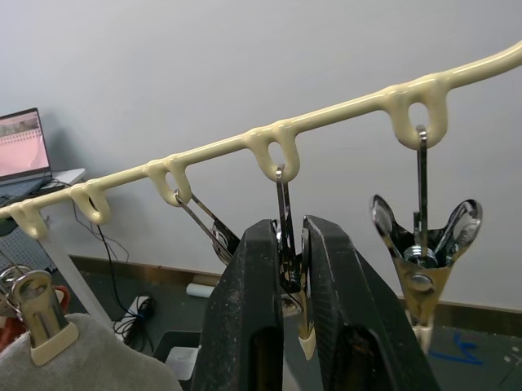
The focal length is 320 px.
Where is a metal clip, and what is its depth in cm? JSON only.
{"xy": [425, 254], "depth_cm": 11.6}
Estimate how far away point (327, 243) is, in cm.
8.1
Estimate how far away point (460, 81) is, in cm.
9.9
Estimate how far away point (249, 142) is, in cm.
11.0
